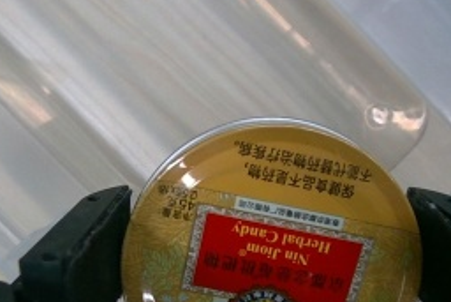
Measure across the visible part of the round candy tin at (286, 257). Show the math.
True span: about 6.2 cm
Endpoints: (124, 257), (420, 257)
Span in the image = 420 - 124 = 296 px
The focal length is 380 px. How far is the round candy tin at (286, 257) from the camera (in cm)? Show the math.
Depth = focal length * true span / span in the image = 380 * 6.2 / 296 = 8.0 cm
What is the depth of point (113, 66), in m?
0.215
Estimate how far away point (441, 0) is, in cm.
21.8
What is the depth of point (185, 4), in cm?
21.5
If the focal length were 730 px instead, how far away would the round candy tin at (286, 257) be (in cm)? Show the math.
Depth = focal length * true span / span in the image = 730 * 6.2 / 296 = 15.3 cm
